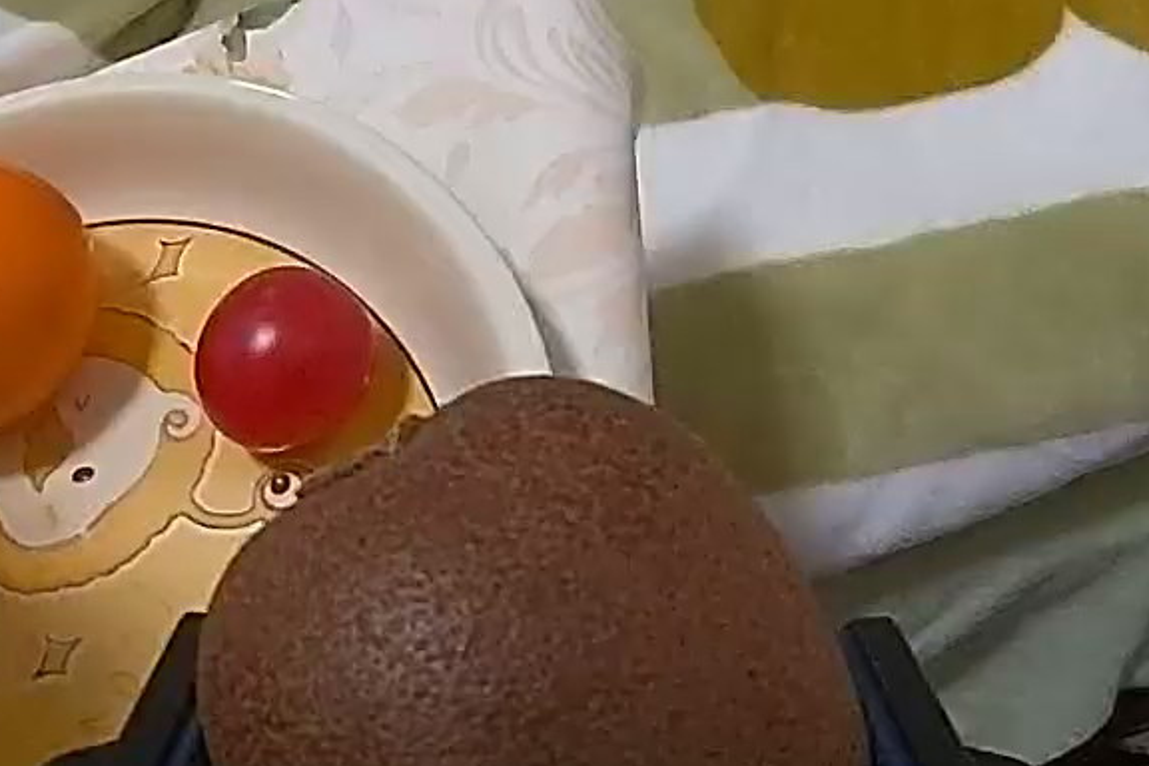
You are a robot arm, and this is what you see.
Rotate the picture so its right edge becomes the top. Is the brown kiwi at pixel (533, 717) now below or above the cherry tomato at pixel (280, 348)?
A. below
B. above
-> B
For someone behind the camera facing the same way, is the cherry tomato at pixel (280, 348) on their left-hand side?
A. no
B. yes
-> B
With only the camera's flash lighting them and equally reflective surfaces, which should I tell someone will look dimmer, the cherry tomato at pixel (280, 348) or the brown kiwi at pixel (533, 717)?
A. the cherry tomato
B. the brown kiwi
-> A
